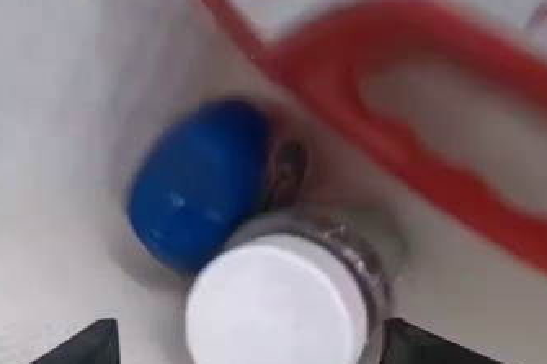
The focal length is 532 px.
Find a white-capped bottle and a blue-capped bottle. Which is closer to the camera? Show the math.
White-capped bottle: pixel (274, 328), depth ~ 15.2 cm
Blue-capped bottle: pixel (199, 183), depth ~ 17.9 cm
Comparison: 15.2 < 17.9
Closer: white-capped bottle
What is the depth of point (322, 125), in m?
0.205
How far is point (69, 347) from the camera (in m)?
0.092
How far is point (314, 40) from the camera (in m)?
0.168
